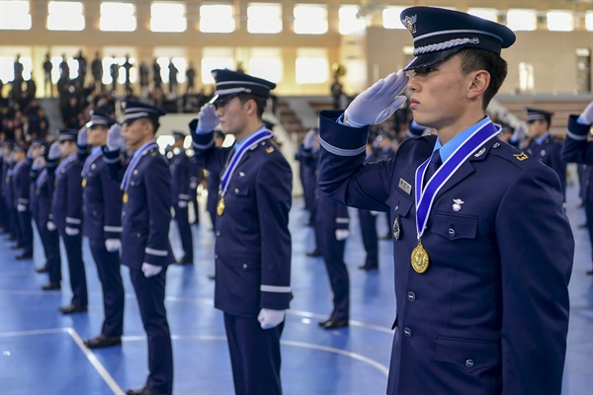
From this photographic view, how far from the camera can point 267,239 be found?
11.8 feet

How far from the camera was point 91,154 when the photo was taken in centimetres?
677

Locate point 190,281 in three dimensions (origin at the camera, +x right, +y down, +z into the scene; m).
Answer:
(-1.22, 0.97, 9.05)

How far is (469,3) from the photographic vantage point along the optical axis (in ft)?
97.6

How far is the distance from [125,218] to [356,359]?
188 centimetres

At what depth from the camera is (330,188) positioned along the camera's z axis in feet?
7.81

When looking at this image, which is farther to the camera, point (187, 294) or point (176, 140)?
point (176, 140)

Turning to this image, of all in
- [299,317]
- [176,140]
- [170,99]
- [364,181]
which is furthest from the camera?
[170,99]

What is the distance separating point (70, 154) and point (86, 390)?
363 centimetres

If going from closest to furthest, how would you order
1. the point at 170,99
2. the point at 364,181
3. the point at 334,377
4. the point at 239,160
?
1. the point at 364,181
2. the point at 239,160
3. the point at 334,377
4. the point at 170,99

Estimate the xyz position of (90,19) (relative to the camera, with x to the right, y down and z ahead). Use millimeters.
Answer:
(-7173, -6210, 27516)

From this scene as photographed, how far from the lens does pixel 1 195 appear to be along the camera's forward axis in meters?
15.6

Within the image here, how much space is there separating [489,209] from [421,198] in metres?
0.21

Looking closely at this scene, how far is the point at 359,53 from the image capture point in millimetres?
28688

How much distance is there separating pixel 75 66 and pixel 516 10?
1721 cm

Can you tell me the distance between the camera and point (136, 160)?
4.96 metres

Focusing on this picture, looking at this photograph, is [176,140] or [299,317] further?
[176,140]

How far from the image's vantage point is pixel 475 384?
74.3 inches

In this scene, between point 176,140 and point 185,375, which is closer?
point 185,375

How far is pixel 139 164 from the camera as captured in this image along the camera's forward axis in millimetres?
4910

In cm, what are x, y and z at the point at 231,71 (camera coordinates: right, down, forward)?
(-31, -61, 382)

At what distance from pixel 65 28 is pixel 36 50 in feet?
4.20

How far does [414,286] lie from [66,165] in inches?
235
